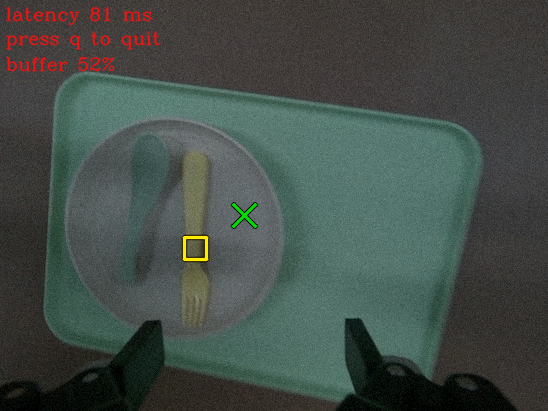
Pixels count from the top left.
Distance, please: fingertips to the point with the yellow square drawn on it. 156mm.
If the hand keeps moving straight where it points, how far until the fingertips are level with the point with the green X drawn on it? 143mm.
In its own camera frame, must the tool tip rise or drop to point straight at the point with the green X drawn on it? Up.
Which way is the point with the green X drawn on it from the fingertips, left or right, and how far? Left by 17mm.
